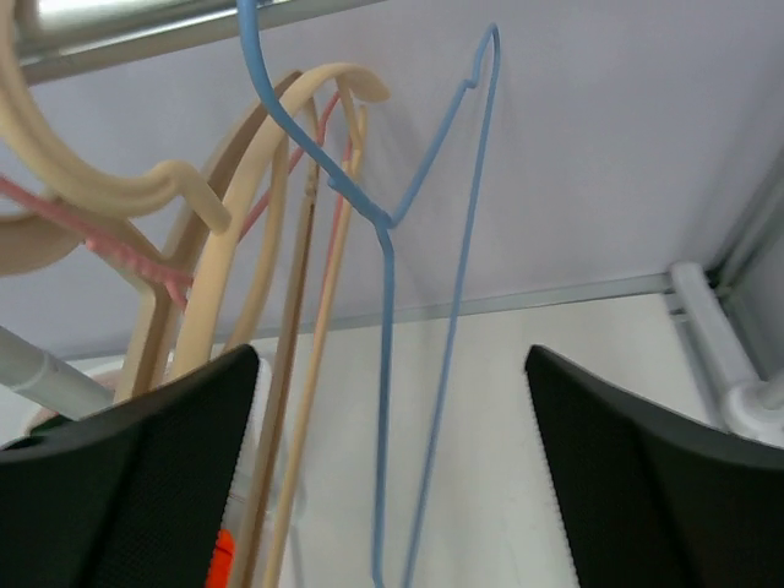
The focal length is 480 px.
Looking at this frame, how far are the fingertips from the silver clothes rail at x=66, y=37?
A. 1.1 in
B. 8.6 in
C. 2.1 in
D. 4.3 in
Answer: D
